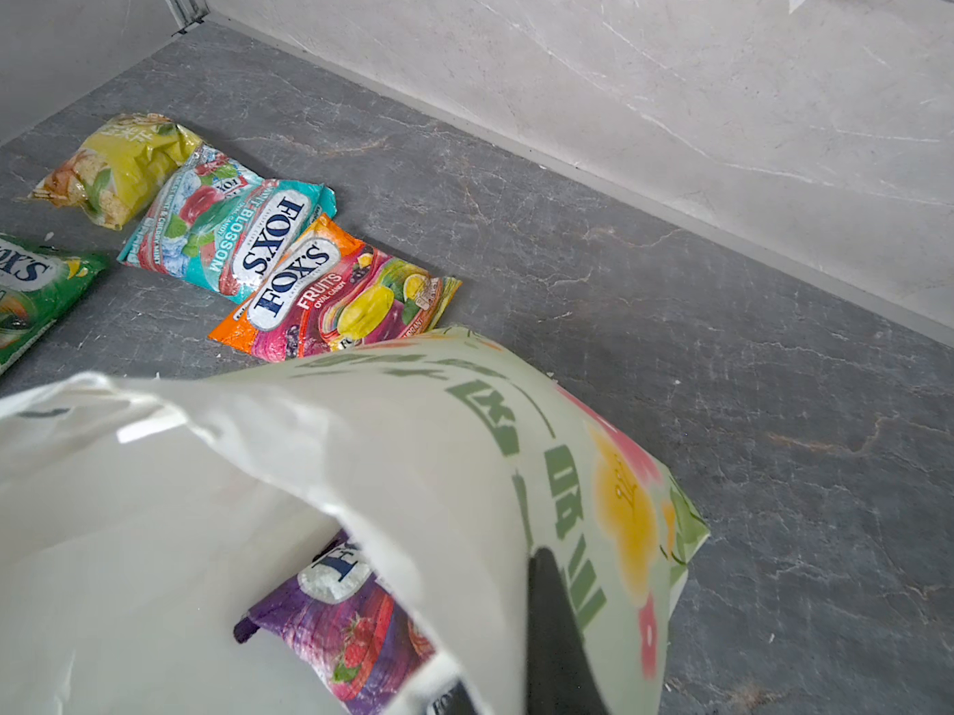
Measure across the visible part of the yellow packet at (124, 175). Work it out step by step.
True span ≈ 7.8 cm
Endpoints: (88, 137), (149, 202)
Span in the image = sqrt((149 - 88)^2 + (202 - 137)^2) = 89 px
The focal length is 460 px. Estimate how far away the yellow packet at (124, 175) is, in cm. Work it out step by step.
Distance from the camera = focal length * true span / span in the image = 460 * 7.8 / 89 = 40.3 cm
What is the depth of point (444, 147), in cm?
51.7
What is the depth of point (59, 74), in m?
0.571
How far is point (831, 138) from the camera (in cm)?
37.6
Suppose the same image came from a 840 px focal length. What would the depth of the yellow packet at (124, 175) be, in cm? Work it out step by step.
Distance from the camera = focal length * true span / span in the image = 840 * 7.8 / 89 = 73.6 cm
